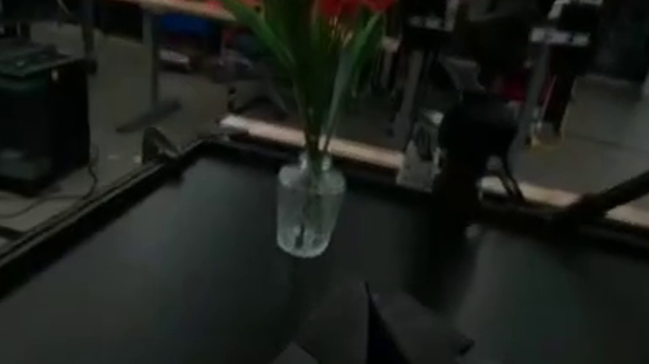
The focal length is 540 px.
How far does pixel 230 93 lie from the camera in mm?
4101

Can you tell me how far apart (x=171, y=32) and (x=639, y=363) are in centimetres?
416.1

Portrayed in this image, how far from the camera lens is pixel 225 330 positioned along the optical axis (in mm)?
434

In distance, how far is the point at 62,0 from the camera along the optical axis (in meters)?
3.921

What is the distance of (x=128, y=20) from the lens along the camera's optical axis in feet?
16.202

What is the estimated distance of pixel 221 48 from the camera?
4.122 metres

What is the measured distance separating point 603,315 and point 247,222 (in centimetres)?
38.7

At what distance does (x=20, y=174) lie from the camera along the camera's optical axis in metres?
2.337

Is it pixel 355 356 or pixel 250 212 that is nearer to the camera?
pixel 355 356

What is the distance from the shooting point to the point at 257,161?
777 millimetres

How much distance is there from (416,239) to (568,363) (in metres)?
0.222

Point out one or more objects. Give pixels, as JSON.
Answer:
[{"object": "glass vase", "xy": [308, 207]}]

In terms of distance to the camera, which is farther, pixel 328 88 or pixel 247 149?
pixel 247 149

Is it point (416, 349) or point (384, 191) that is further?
point (384, 191)

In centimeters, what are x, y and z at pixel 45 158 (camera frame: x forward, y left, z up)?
(237.7, 124.7, 10.6)

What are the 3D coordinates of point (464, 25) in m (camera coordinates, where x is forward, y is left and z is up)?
(0.526, -0.135, 0.150)

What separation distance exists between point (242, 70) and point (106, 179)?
5.671ft

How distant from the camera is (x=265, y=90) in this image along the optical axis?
3985 mm
